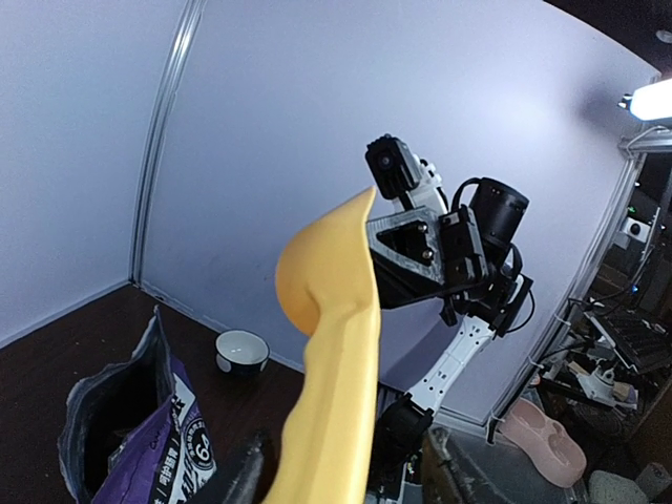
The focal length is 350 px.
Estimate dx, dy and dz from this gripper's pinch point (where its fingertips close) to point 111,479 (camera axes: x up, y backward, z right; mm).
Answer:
(-82, -65, -146)

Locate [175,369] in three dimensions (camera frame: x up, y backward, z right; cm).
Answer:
(-11.4, -33.9, -18.2)

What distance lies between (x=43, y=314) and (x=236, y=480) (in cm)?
82.5

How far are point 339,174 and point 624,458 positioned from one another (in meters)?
3.004

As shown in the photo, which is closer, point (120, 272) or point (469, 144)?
point (469, 144)

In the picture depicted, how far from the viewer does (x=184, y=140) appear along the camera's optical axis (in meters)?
0.756

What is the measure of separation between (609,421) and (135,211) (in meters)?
1.896

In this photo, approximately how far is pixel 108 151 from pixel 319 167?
48.0 cm

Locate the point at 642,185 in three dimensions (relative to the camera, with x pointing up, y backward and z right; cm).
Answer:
(15.3, -51.9, 58.7)

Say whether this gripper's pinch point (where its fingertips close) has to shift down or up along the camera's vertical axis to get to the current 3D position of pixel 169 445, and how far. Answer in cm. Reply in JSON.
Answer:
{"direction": "down", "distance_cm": 9.8}

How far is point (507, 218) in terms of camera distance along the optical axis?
31.7 centimetres

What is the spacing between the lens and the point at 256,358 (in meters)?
0.692

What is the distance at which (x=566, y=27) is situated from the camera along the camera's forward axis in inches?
19.62

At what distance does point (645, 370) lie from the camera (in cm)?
46.4

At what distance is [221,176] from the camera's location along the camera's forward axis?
758 mm

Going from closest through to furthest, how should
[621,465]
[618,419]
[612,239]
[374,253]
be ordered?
1. [374,253]
2. [612,239]
3. [618,419]
4. [621,465]

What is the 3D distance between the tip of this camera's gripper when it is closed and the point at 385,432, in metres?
0.524

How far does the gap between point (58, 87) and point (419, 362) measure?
0.947 m

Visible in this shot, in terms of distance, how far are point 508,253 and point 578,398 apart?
41.06 inches

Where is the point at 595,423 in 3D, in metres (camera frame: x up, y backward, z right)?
(-0.664, -1.102, 1.033)

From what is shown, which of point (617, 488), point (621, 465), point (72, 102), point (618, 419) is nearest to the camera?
point (72, 102)

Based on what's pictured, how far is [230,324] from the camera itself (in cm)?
86.3

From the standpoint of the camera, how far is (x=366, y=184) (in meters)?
0.688

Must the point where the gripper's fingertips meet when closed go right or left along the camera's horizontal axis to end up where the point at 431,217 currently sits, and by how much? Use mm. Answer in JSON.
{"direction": "right", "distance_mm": 65}

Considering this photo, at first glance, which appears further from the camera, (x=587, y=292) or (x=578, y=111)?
(x=587, y=292)

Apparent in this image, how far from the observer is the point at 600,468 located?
1072 mm
